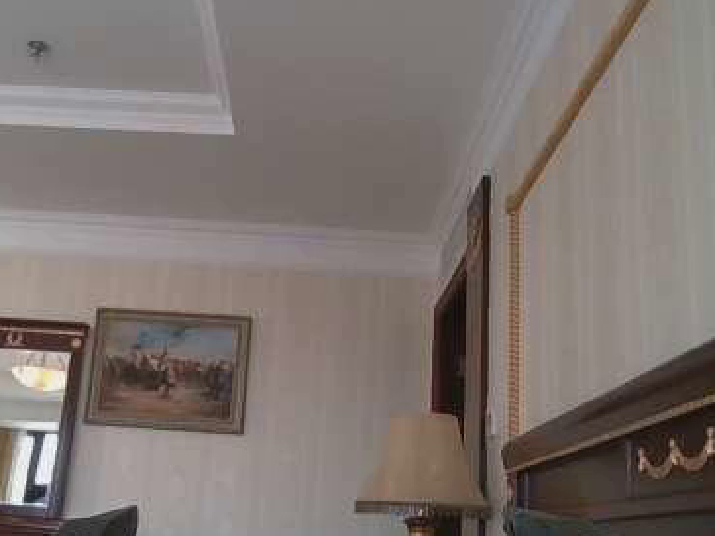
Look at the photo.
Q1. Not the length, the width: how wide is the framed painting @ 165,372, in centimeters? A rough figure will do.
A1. roughly 79 cm

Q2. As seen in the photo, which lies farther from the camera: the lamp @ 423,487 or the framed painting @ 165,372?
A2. That's the framed painting.

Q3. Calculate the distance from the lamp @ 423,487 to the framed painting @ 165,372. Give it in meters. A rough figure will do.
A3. Around 1.88 m, point to point.

